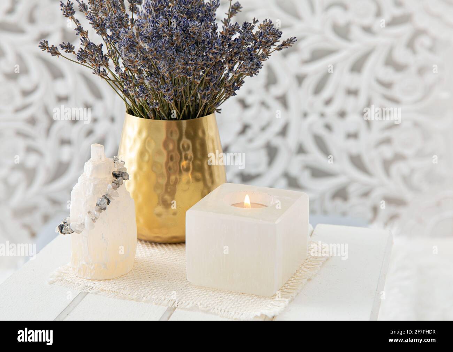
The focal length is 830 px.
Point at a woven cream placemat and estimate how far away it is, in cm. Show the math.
Location: (181, 292)
Edges: (51, 274), (298, 290)
Span in pixels = √((298 - 51)² + (290 - 274)²) = 248 px
Real span ≈ 26.8 cm
Depth = focal length × real span / span in pixels = 830 × 26.8 / 248 = 89.7 cm
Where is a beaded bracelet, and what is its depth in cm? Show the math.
Location: (99, 204)
Edges: (67, 234), (126, 169)
Span in pixels = √((126 - 67)² + (234 - 169)²) = 88 px
Real span ≈ 9.2 cm
Depth = focal length × real span / span in pixels = 830 × 9.2 / 88 = 86.8 cm
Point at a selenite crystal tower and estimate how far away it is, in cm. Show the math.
Location: (108, 225)
Edges: (98, 144), (105, 278)
Span in pixels = √((105 - 98)² + (278 - 144)²) = 134 px
Real span ≈ 14.5 cm
Depth = focal length × real span / span in pixels = 830 × 14.5 / 134 = 89.8 cm
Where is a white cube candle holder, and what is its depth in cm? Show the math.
Location: (246, 238)
Edges: (185, 256), (308, 221)
Span in pixels = √((308 - 185)² + (256 - 221)²) = 128 px
Real span ≈ 13.4 cm
Depth = focal length × real span / span in pixels = 830 × 13.4 / 128 = 86.9 cm
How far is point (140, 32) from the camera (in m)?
0.87
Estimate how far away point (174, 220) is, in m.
0.97
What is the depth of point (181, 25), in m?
0.88
